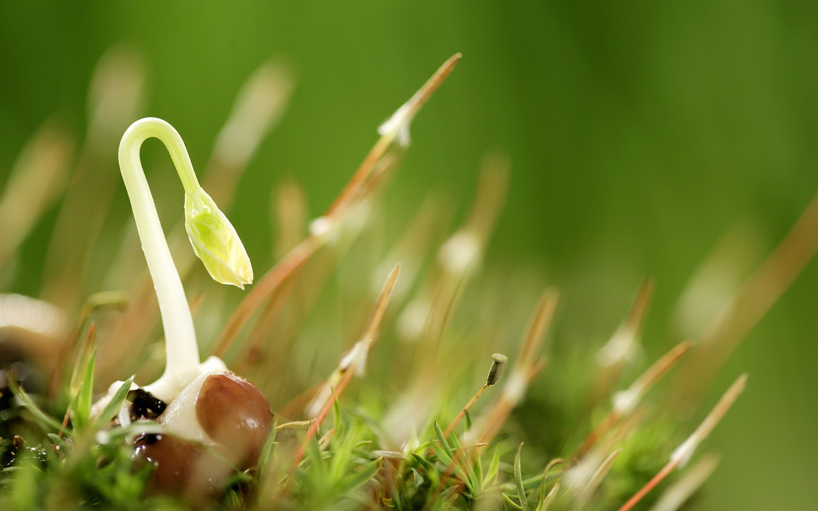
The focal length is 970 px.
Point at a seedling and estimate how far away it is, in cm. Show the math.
Position in the image: (161, 262)
Edges: (161, 119), (195, 377)
Span in pixels = √((195 - 161)² + (377 - 119)²) = 260 px
Actual span ≈ 2.1 cm
Distance from the camera = focal length × actual span / span in pixels = 970 × 2.1 / 260 = 7.8 cm
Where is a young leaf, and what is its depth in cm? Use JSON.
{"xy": [85, 393], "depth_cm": 7.2}
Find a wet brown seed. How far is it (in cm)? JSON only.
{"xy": [181, 467], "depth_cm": 6.9}
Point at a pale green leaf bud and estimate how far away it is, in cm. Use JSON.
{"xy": [216, 240], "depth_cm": 7.8}
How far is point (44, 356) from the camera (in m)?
0.093
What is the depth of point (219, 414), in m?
0.071
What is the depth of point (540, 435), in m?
0.114
